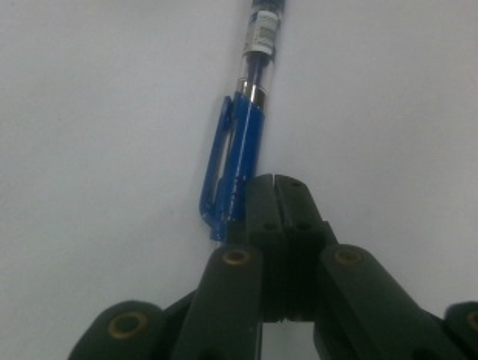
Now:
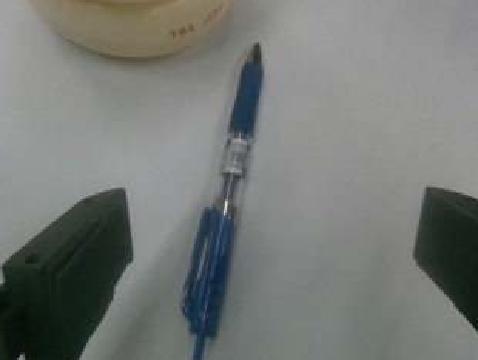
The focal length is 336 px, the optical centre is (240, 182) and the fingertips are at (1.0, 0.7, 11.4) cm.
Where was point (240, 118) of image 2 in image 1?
out of view
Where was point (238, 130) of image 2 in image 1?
[265, 2]
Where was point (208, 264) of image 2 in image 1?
[233, 160]
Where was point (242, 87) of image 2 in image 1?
out of view
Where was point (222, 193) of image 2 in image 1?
[248, 78]
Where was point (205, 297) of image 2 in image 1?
[230, 198]
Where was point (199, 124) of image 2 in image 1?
[215, 6]
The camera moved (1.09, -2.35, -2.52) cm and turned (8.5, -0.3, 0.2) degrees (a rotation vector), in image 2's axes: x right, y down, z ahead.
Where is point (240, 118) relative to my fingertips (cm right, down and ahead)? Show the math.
Same point in image 1: out of view, so can't triangulate
Depth by eye ≈ 15.7 cm
Right of the camera = (x − centre x) × depth / focal length = (240 − 240) × 15.7 / 336 = 0.0 cm
Down from the camera = (y − centre y) × depth / focal length = (118 − 182) × 15.7 / 336 = -3.0 cm
Offset = (right, down, depth) − fingertips = (0.0, -3.0, 15.7) − (1.0, 0.7, 11.4) = (-1.0, -3.7, 4.3) cm
Would the fingertips close on that exact spot? no
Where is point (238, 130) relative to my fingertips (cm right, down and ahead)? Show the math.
Same point in image 1: (265, 2)
Lens distortion: small
With the camera's turn undone = (265, 2) rotated by (-8.5, 0.3, -0.2) degrees = (265, 62)
Disparity in y = 62 − 130 = -68 px
Pixels from centre = 62 − 182 = -120 px
Depth = (focal length × move down − pixels from centre × move ahead) / disparity = (336 × (-2.35) − (-120) × (-2.52)) / (-68) = (-789.6 − 302.4) / (-68) = -1092 / (-68) = 16.1 cm
Right of the camera = (x − centre x) × depth / focal length = (238 − 240) × 16.1 / 336 = -0.1 cm
Down from the camera = (y − centre y) × depth / focal length = (130 − 182) × 16.1 / 336 = -2.5 cm
Offset = (right, down, depth) − fingertips = (-0.1, -2.5, 16.1) − (1.0, 0.7, 11.4) = (-1.1, -3.2, 4.7) cm
Would the fingertips close on that exact spot? no
